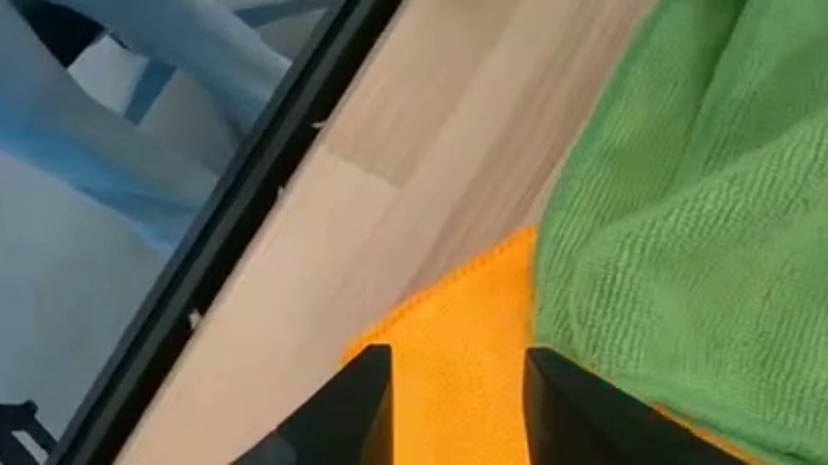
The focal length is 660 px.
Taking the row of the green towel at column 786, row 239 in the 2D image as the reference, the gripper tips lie below it.
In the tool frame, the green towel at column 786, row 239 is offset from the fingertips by 11 centimeters to the right, 0 centimeters up and 9 centimeters forward.
